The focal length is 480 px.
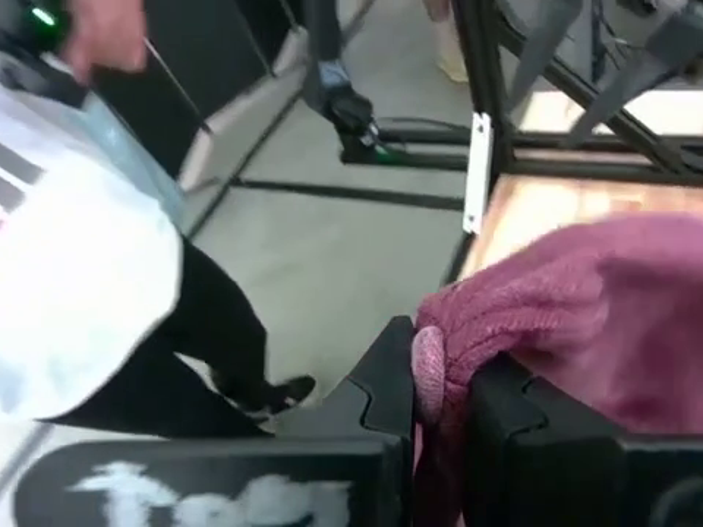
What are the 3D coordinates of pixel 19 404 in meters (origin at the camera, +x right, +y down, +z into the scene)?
(-0.441, 0.189, 0.669)

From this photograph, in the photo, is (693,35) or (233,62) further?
(233,62)

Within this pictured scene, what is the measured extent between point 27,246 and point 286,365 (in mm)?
1086

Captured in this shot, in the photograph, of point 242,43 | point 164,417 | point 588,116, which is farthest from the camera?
point 242,43

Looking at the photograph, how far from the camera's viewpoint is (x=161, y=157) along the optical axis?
8.324 ft

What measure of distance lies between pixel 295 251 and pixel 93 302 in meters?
1.276

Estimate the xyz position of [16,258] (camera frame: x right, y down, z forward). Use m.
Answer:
(-0.411, -0.006, 0.618)

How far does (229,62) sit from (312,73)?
2386mm

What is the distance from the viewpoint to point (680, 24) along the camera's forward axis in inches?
7.39

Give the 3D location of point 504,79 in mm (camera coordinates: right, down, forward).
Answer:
(186, -223, 561)

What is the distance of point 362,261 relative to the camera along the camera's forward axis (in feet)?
5.866

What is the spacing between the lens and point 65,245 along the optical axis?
2.176 ft

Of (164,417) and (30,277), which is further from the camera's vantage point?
(164,417)

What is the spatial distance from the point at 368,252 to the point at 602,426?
1747 millimetres

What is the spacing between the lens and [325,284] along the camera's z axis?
1.786 metres

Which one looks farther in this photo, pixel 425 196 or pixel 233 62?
pixel 233 62

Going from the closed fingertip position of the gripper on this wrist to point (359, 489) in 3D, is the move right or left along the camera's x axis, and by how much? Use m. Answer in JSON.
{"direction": "left", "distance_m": 0.019}

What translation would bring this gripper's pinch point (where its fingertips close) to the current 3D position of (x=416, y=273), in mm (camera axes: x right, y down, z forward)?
(212, 15, 1549)

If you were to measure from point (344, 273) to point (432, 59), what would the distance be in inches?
54.60

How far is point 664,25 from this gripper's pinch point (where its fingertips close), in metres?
0.184

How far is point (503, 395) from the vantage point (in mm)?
67

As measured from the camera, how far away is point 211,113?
2857 millimetres

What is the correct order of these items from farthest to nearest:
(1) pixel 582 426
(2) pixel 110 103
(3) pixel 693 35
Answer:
(2) pixel 110 103 > (3) pixel 693 35 > (1) pixel 582 426

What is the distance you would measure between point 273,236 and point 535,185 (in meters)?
1.552

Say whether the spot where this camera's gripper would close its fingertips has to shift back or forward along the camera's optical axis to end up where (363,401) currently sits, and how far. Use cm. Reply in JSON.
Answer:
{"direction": "back", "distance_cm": 4.1}

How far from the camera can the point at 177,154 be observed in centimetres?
264.0

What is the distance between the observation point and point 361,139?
766 mm
